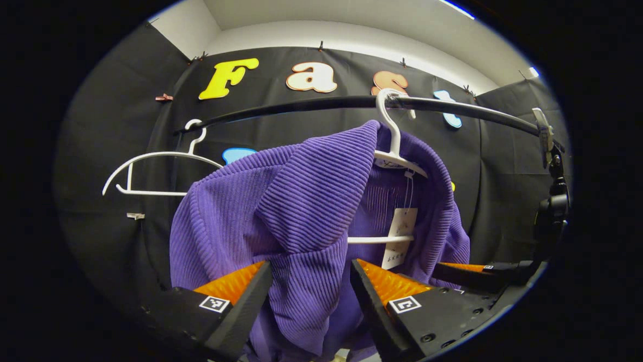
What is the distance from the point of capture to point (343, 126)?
0.646 m

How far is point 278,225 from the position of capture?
4.49 inches

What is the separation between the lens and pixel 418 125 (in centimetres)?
64.4

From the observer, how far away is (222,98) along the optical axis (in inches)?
24.73

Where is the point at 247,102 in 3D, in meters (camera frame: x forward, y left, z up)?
(0.633, 0.316, 0.384)

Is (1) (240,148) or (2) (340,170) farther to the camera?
(1) (240,148)

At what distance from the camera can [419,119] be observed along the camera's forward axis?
646mm

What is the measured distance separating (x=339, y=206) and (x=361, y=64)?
0.930 metres

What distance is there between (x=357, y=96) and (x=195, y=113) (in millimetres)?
820

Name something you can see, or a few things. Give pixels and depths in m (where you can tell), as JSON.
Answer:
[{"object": "clamp", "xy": [544, 136]}, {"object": "purple ribbed garment", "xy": [301, 199], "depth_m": 0.114}, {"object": "empty white hanger", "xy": [154, 169]}, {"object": "black rail", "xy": [313, 104], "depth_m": 0.193}]

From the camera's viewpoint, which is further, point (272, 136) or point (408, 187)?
point (272, 136)

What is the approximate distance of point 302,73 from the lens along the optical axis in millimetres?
662

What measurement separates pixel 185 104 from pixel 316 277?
1015mm

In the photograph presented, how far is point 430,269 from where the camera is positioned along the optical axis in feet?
0.467

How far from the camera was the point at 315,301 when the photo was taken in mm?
103

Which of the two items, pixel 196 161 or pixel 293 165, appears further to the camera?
pixel 196 161

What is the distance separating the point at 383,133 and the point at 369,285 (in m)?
0.152

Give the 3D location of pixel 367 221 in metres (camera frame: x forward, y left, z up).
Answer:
(0.176, -0.049, -0.049)
